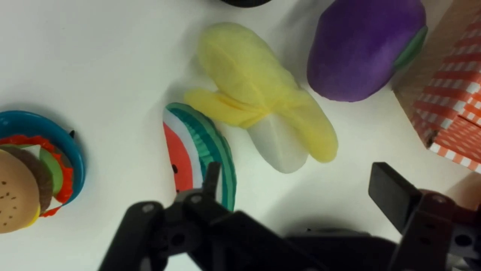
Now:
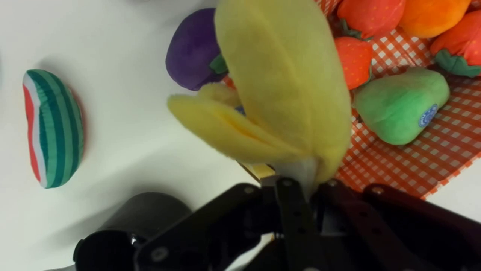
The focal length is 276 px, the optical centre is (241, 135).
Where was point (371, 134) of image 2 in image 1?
out of view
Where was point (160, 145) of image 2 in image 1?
[303, 175]
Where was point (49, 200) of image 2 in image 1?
out of view
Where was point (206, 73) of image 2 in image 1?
[388, 77]
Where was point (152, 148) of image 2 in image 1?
[295, 181]
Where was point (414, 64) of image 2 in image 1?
out of view
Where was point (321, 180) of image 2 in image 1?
on the gripper
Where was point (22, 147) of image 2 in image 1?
hidden
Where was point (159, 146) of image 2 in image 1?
[302, 176]
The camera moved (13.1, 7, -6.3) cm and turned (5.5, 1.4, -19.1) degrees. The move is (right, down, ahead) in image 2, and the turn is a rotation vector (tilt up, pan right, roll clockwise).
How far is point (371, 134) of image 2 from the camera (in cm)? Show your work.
Same point in image 1: out of view, so can't triangulate
Depth ≈ 30.6 cm
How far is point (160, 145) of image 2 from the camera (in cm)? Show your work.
Same point in image 1: (303, 175)
Lens distortion: small
Without the rotation = (303, 175) rotated by (-5.5, -1.4, 19.1) degrees = (276, 219)
Disparity in x = 276 − 160 = 116 px
Pixels from centre = 276 − 241 = 35 px
Depth = (focal length × move right − pixels from centre × move ahead) ÷ disparity = (276 × 13.1 − 35 × (-6.3)) ÷ 116 = (3615.6 − (-220.5)) ÷ 116 = 3836.1 ÷ 116 = 33.1 cm
